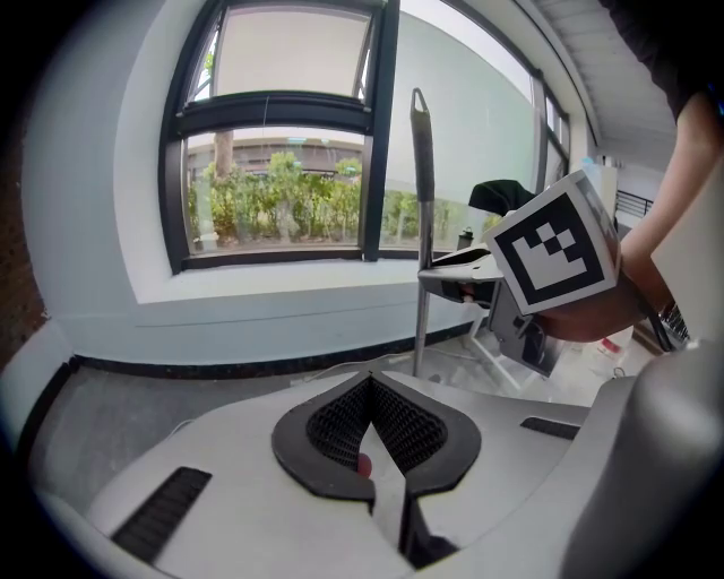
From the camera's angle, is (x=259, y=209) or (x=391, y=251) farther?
(x=391, y=251)

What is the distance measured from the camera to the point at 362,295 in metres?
0.58

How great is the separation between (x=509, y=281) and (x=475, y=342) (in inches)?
34.15

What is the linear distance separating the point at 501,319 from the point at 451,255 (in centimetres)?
11.4

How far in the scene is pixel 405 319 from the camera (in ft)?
2.31

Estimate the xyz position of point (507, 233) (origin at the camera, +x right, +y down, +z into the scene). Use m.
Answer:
(0.084, -0.033, 0.084)

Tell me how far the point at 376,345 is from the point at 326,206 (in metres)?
0.68

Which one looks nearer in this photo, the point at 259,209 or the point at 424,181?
the point at 424,181

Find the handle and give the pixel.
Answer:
(421, 225)

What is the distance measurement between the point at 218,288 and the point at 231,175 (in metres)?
0.53

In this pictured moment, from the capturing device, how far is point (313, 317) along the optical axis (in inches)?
21.90

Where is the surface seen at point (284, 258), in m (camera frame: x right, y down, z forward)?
(-0.370, -0.135, 0.711)

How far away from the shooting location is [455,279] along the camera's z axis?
152 mm

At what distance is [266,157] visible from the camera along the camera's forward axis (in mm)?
578

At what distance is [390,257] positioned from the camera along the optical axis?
88.3 cm

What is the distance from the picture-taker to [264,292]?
0.47 m

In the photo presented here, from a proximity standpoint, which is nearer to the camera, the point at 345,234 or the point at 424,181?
the point at 424,181

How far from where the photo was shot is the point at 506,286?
0.322ft
